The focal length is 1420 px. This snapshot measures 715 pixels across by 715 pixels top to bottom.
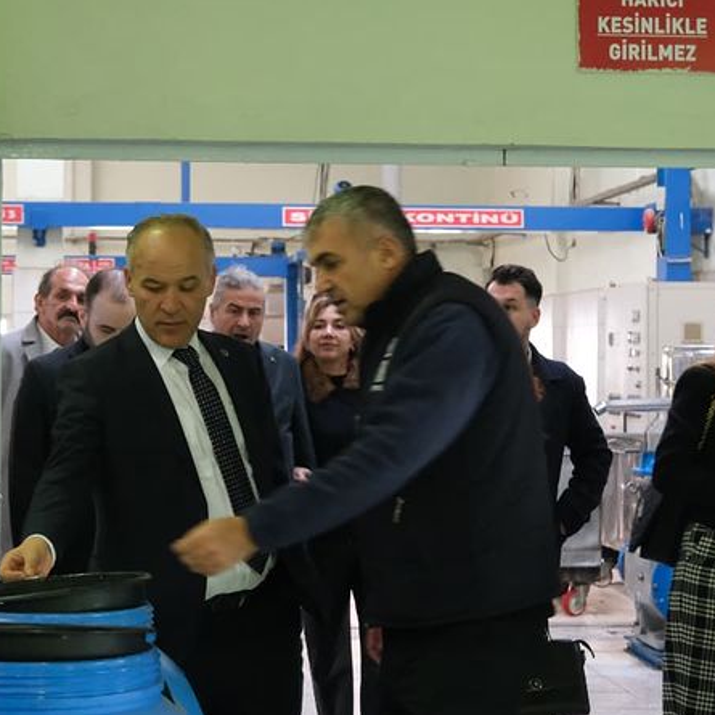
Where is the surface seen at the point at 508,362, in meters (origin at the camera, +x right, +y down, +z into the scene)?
(0.25, 0.01, 2.31)

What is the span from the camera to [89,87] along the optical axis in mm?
3511

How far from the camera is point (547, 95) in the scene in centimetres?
361

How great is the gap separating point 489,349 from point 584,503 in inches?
66.6

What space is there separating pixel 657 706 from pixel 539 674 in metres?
2.83

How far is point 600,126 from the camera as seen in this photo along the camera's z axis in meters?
3.62

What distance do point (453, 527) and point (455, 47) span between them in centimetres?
168

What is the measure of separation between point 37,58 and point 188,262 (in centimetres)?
126

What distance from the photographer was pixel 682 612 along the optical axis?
352cm

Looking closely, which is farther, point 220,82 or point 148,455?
point 220,82

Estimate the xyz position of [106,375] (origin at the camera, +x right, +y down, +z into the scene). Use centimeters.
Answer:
(-45, 3, 253)

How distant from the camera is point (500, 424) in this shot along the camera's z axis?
7.51 ft

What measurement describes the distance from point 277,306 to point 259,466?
1461 centimetres

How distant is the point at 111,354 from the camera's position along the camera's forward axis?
2563 mm

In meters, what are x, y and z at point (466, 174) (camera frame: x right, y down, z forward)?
(1.33, -2.23, 17.39)

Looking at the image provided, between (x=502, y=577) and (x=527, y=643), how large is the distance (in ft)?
0.50

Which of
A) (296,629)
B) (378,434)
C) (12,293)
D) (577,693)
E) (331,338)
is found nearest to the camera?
(378,434)

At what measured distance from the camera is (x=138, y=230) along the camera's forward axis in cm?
254

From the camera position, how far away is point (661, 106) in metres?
3.64

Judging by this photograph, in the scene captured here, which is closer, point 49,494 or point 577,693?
point 49,494

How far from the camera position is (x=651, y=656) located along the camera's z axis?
6635mm

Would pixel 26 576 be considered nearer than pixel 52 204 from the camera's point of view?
Yes

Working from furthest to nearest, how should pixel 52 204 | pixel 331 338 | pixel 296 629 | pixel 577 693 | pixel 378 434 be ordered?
pixel 52 204
pixel 331 338
pixel 577 693
pixel 296 629
pixel 378 434
